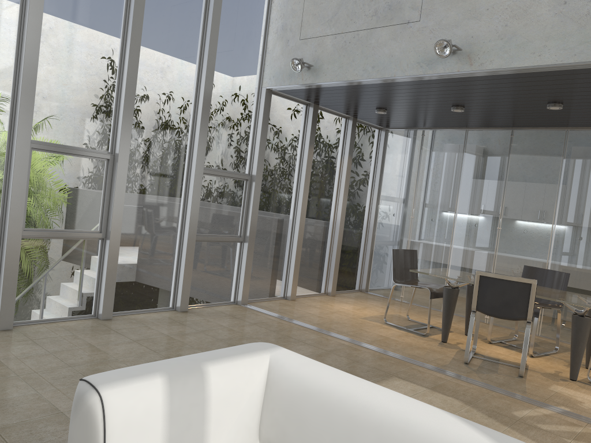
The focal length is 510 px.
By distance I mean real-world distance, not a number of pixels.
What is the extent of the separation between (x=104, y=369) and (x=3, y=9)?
2987 millimetres

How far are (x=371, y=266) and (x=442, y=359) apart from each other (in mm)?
3427

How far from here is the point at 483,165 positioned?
7.19 metres

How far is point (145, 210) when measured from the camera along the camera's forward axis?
5317mm

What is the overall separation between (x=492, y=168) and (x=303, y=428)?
19.7 ft

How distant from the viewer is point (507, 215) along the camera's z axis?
22.7 ft

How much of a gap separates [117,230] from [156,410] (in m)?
3.49

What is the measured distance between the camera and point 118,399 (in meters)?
1.70

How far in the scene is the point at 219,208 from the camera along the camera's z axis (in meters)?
6.05

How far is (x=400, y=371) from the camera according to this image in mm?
4502

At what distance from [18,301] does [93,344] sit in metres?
0.86

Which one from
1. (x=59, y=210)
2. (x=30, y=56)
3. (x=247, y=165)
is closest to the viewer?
(x=30, y=56)

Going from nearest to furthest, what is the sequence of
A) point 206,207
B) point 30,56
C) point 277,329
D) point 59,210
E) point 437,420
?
point 437,420 < point 30,56 < point 59,210 < point 277,329 < point 206,207

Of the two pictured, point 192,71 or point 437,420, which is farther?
point 192,71

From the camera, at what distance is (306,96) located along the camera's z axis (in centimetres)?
648

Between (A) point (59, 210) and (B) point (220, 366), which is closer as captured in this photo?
(B) point (220, 366)

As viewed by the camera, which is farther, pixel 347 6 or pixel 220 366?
pixel 347 6

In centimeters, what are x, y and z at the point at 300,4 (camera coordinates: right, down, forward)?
(6, -251, 591)

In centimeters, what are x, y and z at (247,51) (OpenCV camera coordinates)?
(-57, -203, 609)

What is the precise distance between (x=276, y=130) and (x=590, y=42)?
12.1ft

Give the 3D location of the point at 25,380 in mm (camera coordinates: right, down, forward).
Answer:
(-1768, 1045, 3353)

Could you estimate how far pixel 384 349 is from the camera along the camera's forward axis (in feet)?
16.9

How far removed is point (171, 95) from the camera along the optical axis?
5391 millimetres
